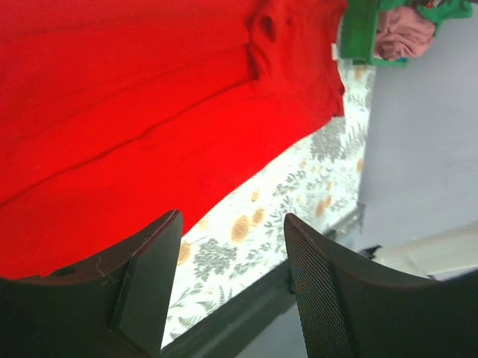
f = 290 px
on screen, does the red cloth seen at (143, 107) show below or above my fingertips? above
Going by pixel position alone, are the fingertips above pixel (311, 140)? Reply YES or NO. NO
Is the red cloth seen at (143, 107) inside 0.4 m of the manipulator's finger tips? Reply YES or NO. YES
